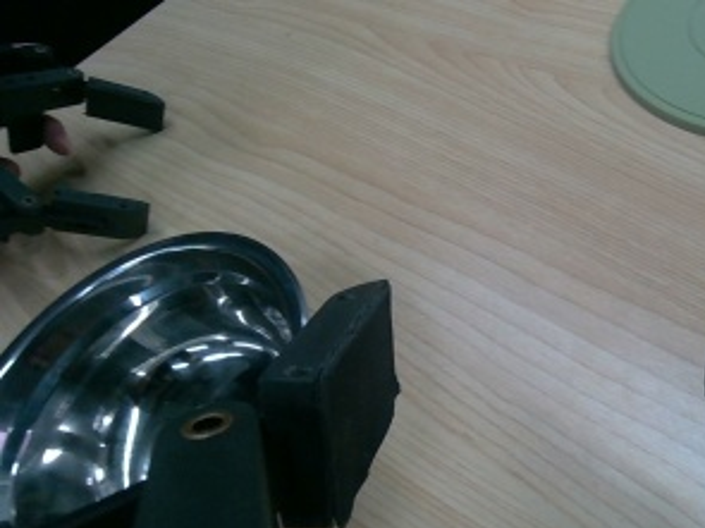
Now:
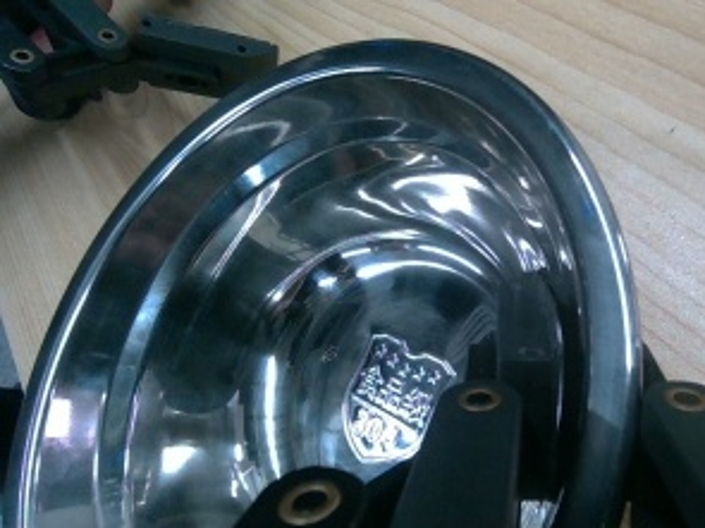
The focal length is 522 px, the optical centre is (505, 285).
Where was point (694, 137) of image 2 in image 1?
[387, 243]
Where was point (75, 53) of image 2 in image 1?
[4, 211]
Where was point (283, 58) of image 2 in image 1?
[153, 210]
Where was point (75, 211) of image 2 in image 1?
out of view
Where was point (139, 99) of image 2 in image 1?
[37, 240]
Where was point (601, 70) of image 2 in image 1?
[345, 211]
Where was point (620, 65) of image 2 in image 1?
[355, 208]
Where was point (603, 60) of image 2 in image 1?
[347, 206]
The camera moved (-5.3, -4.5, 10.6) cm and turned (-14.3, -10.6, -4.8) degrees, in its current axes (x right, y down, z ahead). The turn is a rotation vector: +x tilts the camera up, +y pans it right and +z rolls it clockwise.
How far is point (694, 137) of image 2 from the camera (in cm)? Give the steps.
In image 1: (387, 243)
Lens distortion: small
With the camera's turn undone = (387, 243) rotated by (14.3, 10.6, 4.8) degrees = (492, 103)
Disparity in x = 492 − 694 = -202 px
Pixels from centre = 492 − 505 = -13 px
Depth = (focal length × move right − pixels from centre × move ahead) / disparity = (522 × (-5.3) − (-13) × 10.6) / (-202) = (-2766.6 − (-137.8)) / (-202) = -2628.8 / (-202) = 13.0 cm
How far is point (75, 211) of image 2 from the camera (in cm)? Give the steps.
In image 1: out of view, so can't triangulate
Estimated depth ≈ 21.6 cm
